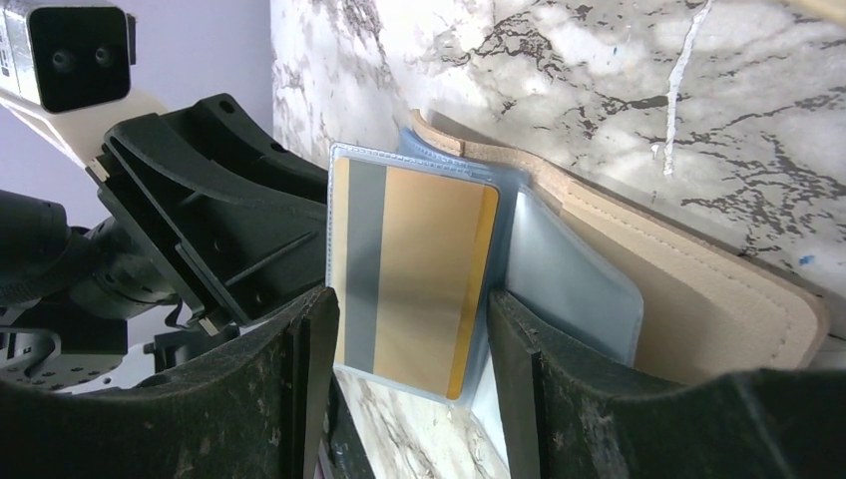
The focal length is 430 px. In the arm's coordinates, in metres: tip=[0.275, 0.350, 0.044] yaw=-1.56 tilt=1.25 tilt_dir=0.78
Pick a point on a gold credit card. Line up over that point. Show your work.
Gold credit card: pixel (420, 269)
Spot straight below the gripper: (410, 296)
Offset right in the picture ≈ 0.008 m
Offset up in the picture ≈ 0.011 m
Picture right, in the arm's axes = (cos(yaw), sin(yaw)) = (cos(-1.56), sin(-1.56)) = (0.011, -1.000)
Picture up, in the arm's axes = (-sin(yaw), cos(yaw)) = (1.000, 0.011)
Move = offset right × picture right + offset up × picture up = 0.008 × (0.011, -1.000) + 0.011 × (1.000, 0.011) = (0.011, -0.008) m
Goal = tip + move = (0.275, 0.350) + (0.011, -0.008) = (0.286, 0.342) m
Length of the move = √(0.011² + (-0.008)²) = 0.014 m
Lined up to begin with (within 0.02 m)? 0.014 < 0.02, so yes
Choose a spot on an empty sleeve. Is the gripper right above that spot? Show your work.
Empty sleeve: pixel (574, 279)
Spot straight below the gripper: (410, 296)
Offset right in the picture ≈ 0.049 m
Offset up in the picture ≈ 0.012 m
Picture right, in the arm's axes = (cos(yaw), sin(yaw)) = (cos(-1.56), sin(-1.56)) = (0.011, -1.000)
Picture up, in the arm's axes = (-sin(yaw), cos(yaw)) = (1.000, 0.011)
Move = offset right × picture right + offset up × picture up = 0.049 × (0.011, -1.000) + 0.012 × (1.000, 0.011) = (0.013, -0.049) m
Goal = tip + move = (0.275, 0.350) + (0.013, -0.049) = (0.288, 0.301) m
Length of the move = √(0.013² + (-0.049)²) = 0.051 m
Lined up (within 0.02 m)? 0.051 ≥ 0.02, so no
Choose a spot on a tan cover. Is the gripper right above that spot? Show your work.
Tan cover: pixel (698, 309)
Spot straight below the gripper: (410, 296)
Offset right in the picture ≈ 0.080 m
Offset up in the picture ≈ 0.011 m, after correcting for the viewing angle (in raw pixels, the point is below the landing spot)
Picture right, in the arm's axes = (cos(yaw), sin(yaw)) = (cos(-1.56), sin(-1.56)) = (0.011, -1.000)
Picture up, in the arm's axes = (-sin(yaw), cos(yaw)) = (1.000, 0.011)
Move = offset right × picture right + offset up × picture up = 0.080 × (0.011, -1.000) + 0.011 × (1.000, 0.011) = (0.012, -0.080) m
Goal = tip + move = (0.275, 0.350) + (0.012, -0.080) = (0.287, 0.270) m
Length of the move = √(0.012² + (-0.080)²) = 0.081 m
Lined up (within 0.02 m)? 0.081 ≥ 0.02, so no
